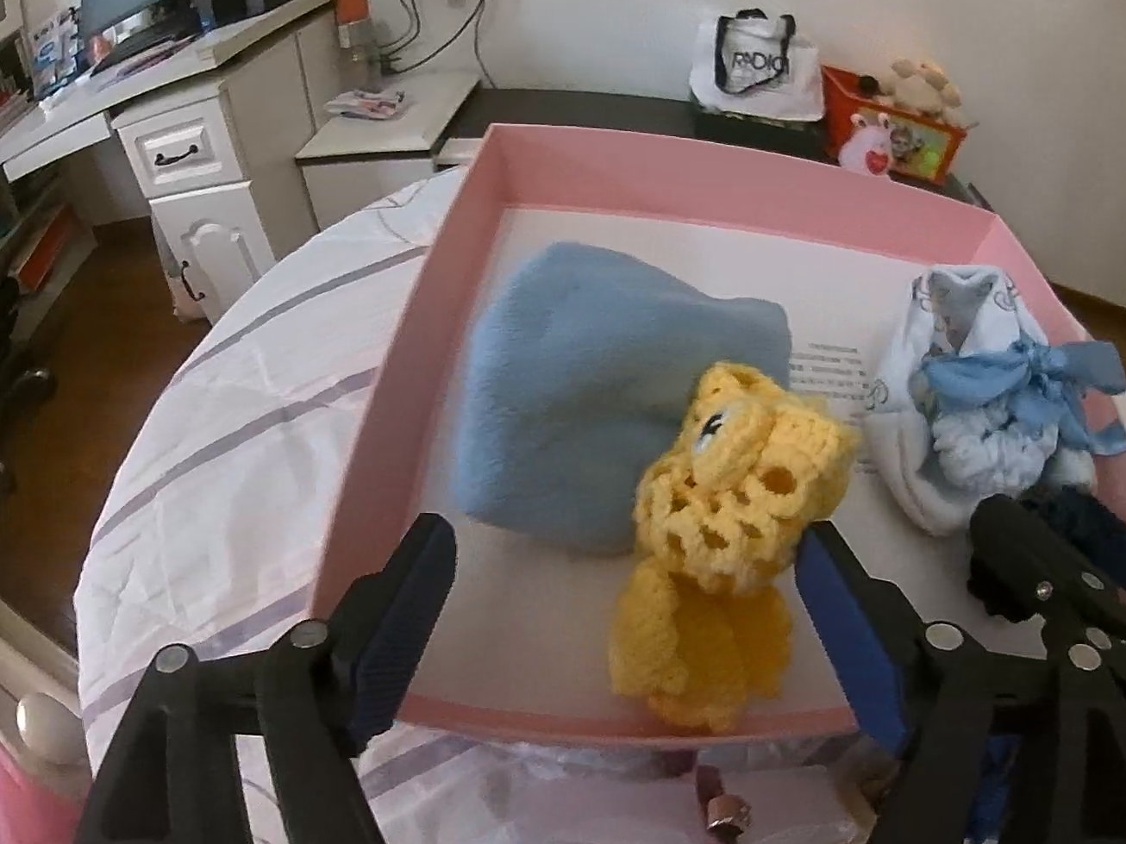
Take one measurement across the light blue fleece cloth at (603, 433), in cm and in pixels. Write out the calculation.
True span: about 10.4 cm
Edges: (567, 545), (658, 269)
Apparent span = sqrt((658 - 567)^2 + (545 - 269)^2) = 291 px
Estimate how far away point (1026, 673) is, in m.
0.070
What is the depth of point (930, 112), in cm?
109.6
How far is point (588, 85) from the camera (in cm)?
129.6
